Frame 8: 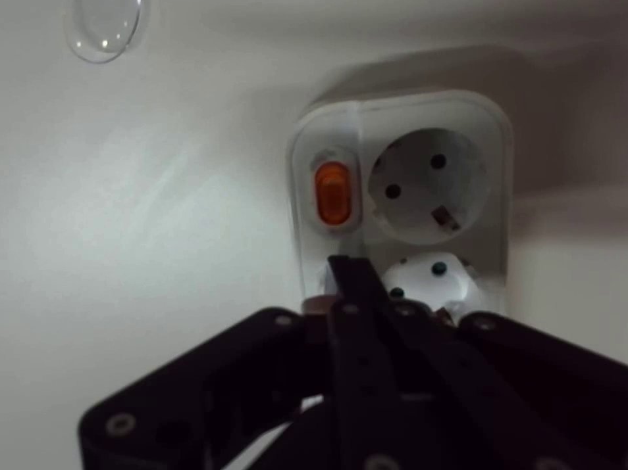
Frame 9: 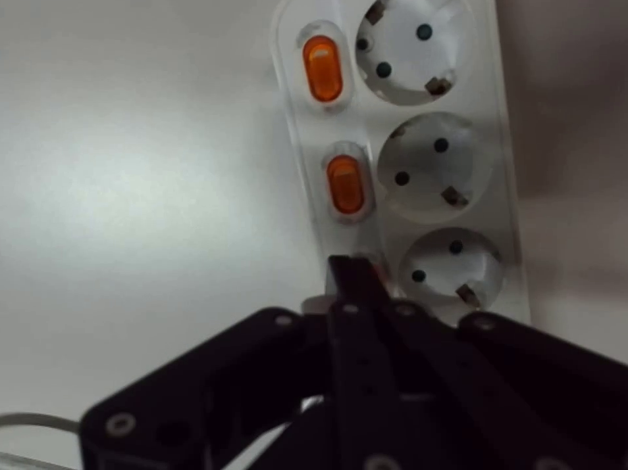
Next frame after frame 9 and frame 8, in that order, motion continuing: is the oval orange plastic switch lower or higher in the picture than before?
Lower

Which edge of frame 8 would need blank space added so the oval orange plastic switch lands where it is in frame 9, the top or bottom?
Bottom

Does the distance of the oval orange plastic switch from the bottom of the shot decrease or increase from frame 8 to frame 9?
Increase

